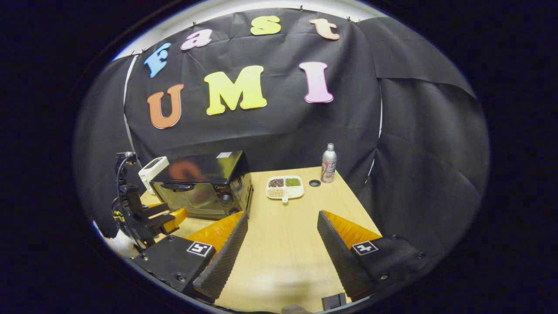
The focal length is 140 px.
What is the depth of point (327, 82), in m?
0.616
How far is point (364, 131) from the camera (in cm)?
73.3
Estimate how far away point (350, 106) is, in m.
0.673
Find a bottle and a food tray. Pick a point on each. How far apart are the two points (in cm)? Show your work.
Bottle: at (330, 156), depth ≈ 53.8 cm
Food tray: at (281, 192), depth ≈ 55.0 cm
Offset in the image plane ≈ 25.7 cm
Depth offset = 55.0 - 53.8 = 1.2 cm
Straight-line distance = √(offset in the image plane² + depth offset²) = √(25.7² + 1.2²) = 25.7 cm
